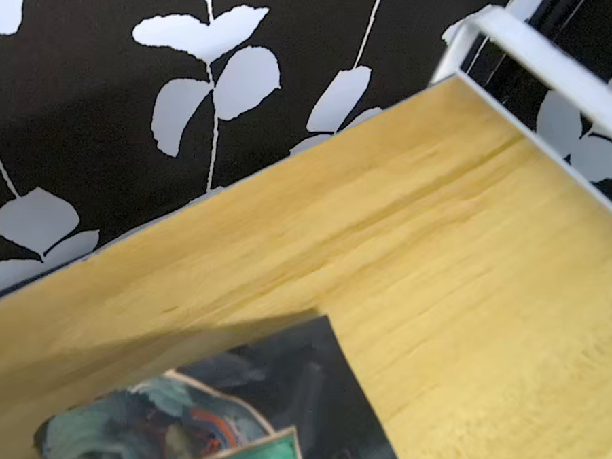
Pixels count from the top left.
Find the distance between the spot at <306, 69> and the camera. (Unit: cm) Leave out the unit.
49.1

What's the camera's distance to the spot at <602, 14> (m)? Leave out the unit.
0.655

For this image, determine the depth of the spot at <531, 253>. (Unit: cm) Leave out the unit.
14.8

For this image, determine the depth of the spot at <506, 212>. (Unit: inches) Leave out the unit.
6.1

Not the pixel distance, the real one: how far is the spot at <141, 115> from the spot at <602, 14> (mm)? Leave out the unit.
570

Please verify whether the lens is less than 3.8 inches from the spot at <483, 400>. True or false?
False

